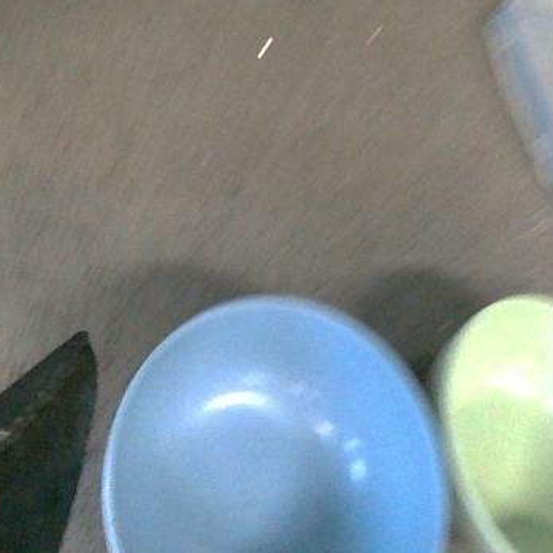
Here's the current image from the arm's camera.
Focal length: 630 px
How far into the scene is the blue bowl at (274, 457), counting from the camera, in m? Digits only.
0.302

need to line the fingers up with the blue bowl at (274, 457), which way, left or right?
left

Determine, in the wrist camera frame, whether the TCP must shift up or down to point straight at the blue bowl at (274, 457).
down

